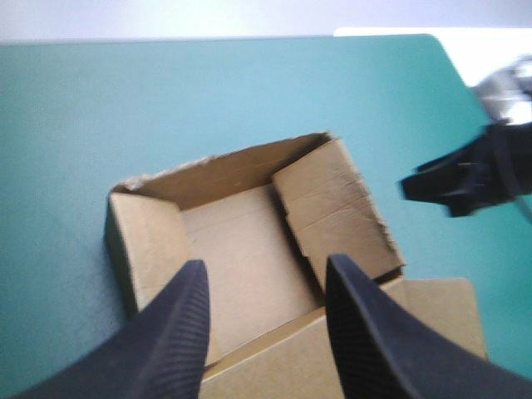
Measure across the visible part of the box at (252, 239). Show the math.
Real size ~ 21.3 cm
Edge pixels: (226, 154), (293, 372)
Apparent size = sqrt((293 - 226)**2 + (372 - 154)**2) = 228 px
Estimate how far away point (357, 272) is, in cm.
10.4
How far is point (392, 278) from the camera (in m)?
0.47
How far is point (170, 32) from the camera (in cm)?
71.7
